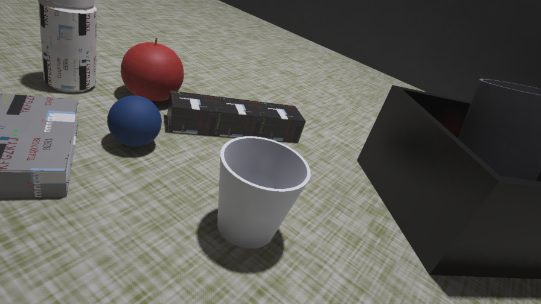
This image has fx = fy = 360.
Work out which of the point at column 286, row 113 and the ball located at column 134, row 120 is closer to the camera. the ball located at column 134, row 120
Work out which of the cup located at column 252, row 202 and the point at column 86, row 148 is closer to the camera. the cup located at column 252, row 202
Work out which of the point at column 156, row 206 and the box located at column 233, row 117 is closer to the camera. the point at column 156, row 206
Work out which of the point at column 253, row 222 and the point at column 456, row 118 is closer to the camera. the point at column 253, row 222
